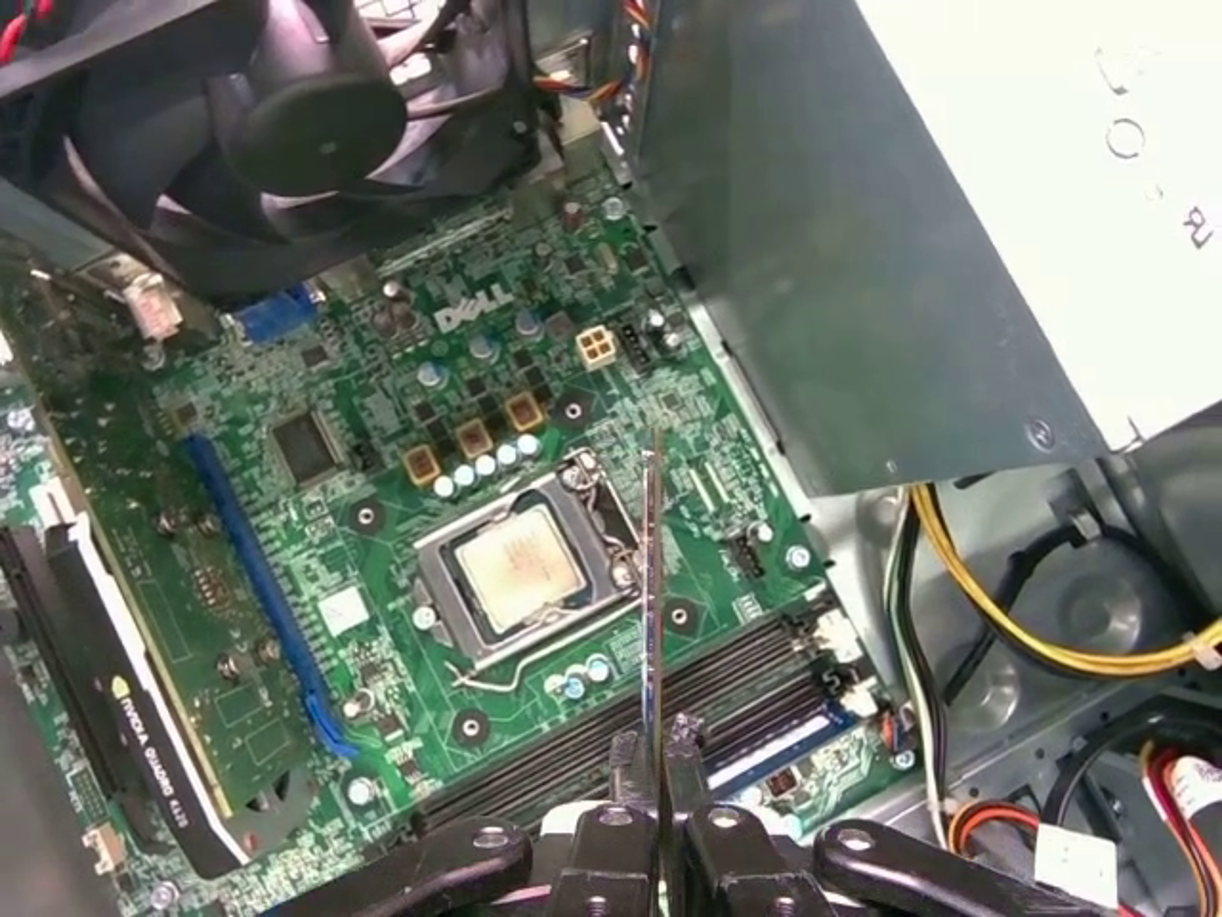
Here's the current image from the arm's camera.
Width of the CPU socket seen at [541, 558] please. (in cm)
4.6
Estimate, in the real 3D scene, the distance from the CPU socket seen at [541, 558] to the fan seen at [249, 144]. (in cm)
13.9
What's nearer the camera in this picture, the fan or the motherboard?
fan
